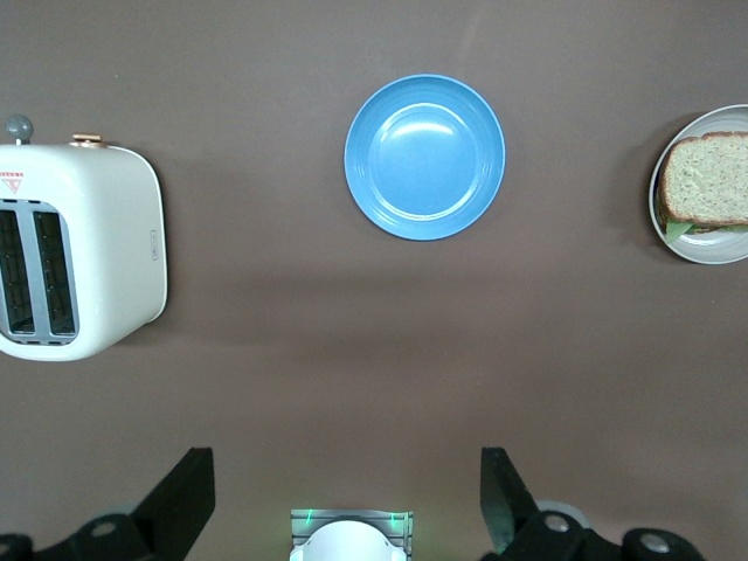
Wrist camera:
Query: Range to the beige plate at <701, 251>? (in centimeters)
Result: About 60.1 centimeters.
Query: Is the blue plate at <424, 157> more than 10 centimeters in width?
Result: Yes.
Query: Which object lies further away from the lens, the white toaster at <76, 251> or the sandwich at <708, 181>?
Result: The sandwich.
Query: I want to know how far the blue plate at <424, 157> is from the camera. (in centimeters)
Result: About 57.9 centimeters.
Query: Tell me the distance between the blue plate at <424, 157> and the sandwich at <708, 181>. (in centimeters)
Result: About 34.4 centimeters.
